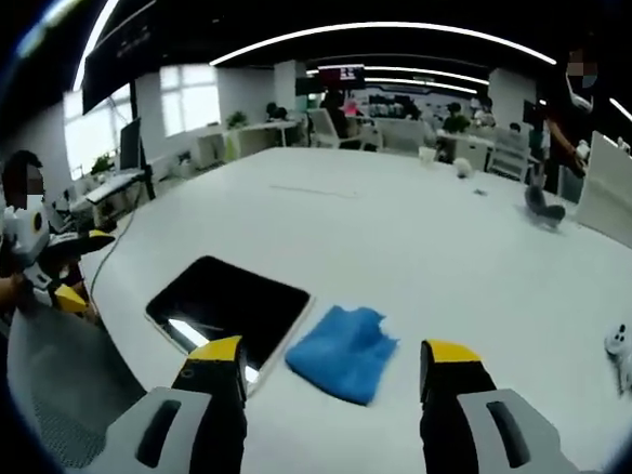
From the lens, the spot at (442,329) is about 23 cm away.
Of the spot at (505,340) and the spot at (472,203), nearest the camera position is the spot at (505,340).
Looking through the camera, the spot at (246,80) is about 493 cm away.
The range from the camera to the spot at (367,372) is 19 cm.
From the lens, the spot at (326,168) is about 85 cm away.
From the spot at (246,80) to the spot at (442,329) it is 672 cm.
